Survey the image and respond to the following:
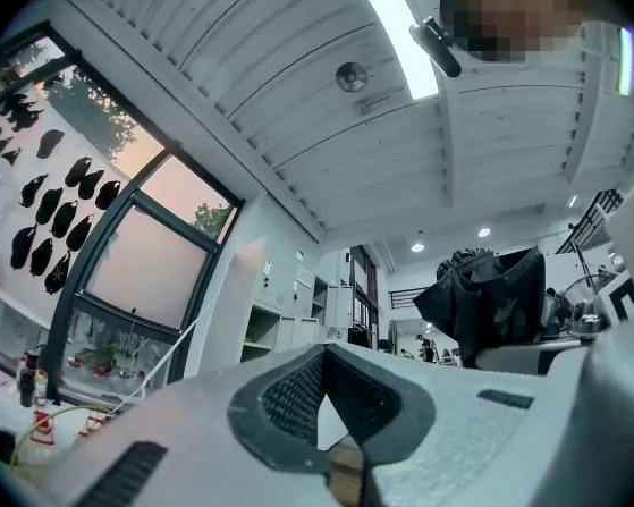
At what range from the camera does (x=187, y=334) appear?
112.2 cm

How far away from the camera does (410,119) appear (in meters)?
1.250

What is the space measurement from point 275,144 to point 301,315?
69.21 inches

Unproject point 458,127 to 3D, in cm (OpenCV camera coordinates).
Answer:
(121.2, -110.9, 102.8)

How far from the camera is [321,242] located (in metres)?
2.737

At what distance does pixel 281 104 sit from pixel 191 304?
6.441 ft

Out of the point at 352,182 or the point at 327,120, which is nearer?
the point at 327,120

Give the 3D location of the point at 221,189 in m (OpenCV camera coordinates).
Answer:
(-1.097, -0.739, 1.783)

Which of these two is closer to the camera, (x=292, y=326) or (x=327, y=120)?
(x=292, y=326)

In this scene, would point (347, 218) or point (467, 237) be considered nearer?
point (347, 218)

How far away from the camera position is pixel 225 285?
120.9 cm

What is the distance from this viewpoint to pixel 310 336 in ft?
3.401

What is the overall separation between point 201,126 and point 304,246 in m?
1.880

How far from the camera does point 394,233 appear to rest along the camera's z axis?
223.6 cm

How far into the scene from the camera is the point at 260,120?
1.449 metres

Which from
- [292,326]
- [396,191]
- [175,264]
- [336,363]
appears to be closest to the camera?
[336,363]

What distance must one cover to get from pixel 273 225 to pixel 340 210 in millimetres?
985

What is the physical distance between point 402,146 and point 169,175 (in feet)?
7.692

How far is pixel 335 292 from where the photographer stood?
5.731ft

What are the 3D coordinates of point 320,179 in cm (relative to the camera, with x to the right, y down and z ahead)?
(3.9, -90.5, 201.1)

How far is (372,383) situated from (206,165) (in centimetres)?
217.9

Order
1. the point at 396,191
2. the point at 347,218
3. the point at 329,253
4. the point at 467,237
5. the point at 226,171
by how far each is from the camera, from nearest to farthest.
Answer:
1. the point at 226,171
2. the point at 396,191
3. the point at 347,218
4. the point at 329,253
5. the point at 467,237

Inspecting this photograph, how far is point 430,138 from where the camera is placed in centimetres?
135.5
